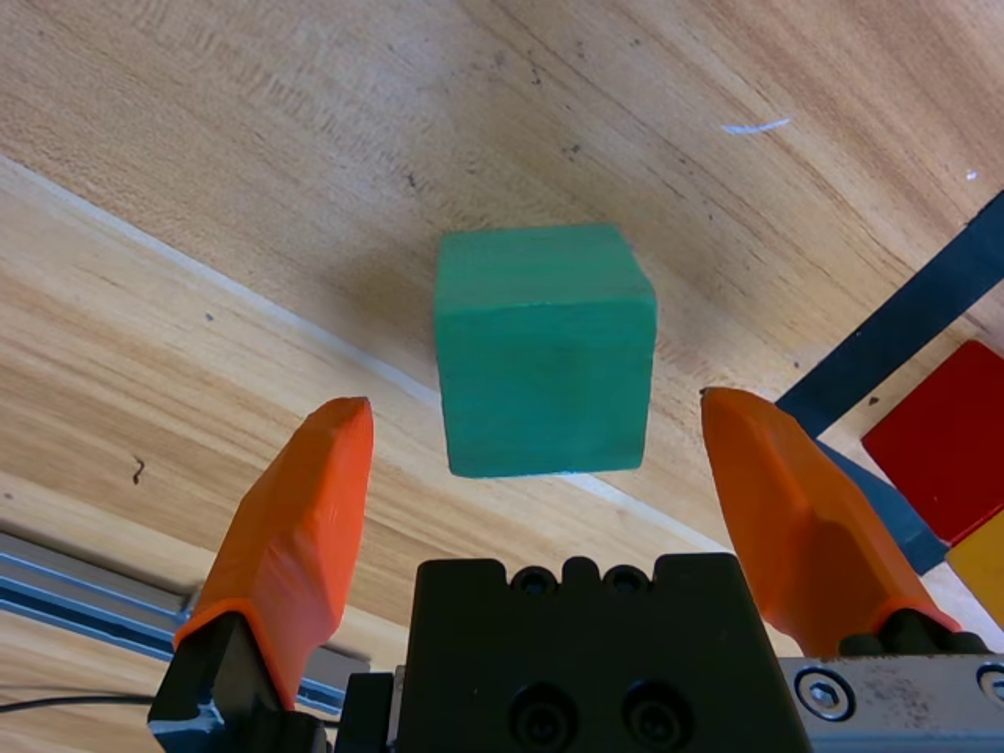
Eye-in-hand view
Query: To grasp the green cube @ (545, 347), what opening width is needed?
Result: 40 mm
Query: camera to the green cube @ (545, 347) distance pls
Result: 112 mm
